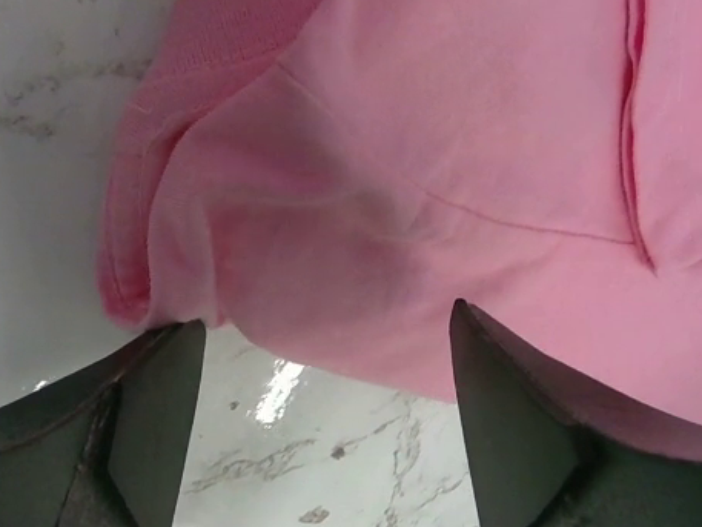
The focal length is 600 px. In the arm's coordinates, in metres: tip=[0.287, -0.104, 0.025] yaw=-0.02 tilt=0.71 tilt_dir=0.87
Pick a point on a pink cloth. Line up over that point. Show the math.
Pink cloth: at (513, 94)
Spot straight below the gripper: (312, 312)
Offset right in the image: about 0.058 m
Offset up in the image: about 0.051 m
Image right, in the arm's axes = (cos(yaw), sin(yaw)) = (cos(-0.02), sin(-0.02)) = (1.000, -0.020)
Image up, in the arm's axes = (-sin(yaw), cos(yaw)) = (0.020, 1.000)
Move = offset right * image right + offset up * image up = 0.058 * (1.000, -0.020) + 0.051 * (0.020, 1.000) = (0.059, 0.050) m
Target = tip + move = (0.287, -0.104) + (0.059, 0.050) = (0.346, -0.054) m
Distance to move = sqrt(0.059^2 + 0.050^2) = 0.077 m
Lined up before moving (within 0.02 m)? 0.077 >= 0.02, so no
